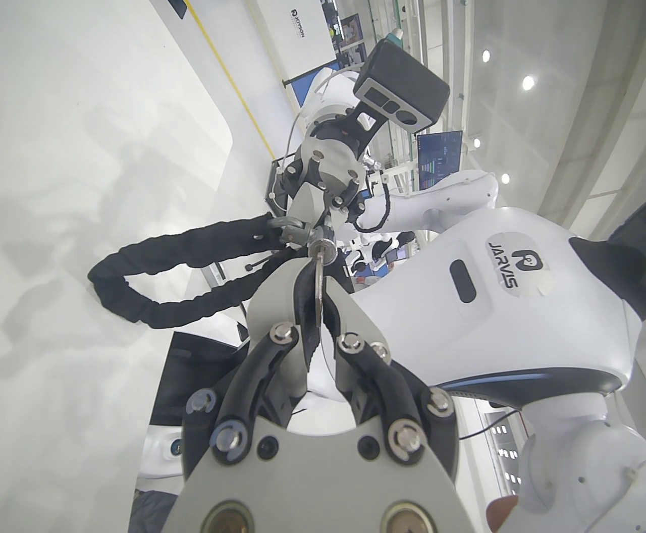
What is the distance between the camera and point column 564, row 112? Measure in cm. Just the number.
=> 312.1
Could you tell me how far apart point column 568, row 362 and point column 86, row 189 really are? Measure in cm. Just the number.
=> 58.3
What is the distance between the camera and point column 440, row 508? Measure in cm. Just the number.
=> 4.7
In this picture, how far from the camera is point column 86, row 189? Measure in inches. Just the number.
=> 10.2
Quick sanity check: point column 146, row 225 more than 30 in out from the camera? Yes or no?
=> no
